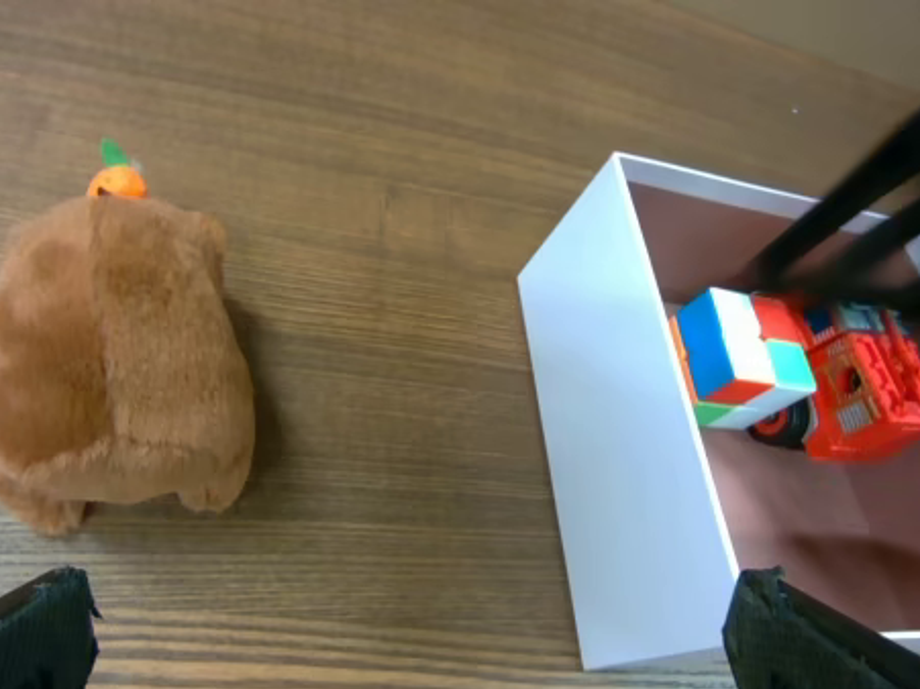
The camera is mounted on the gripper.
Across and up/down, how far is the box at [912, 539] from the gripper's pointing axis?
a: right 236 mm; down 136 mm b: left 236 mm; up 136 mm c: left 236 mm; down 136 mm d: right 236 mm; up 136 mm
a
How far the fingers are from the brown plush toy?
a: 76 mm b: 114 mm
b
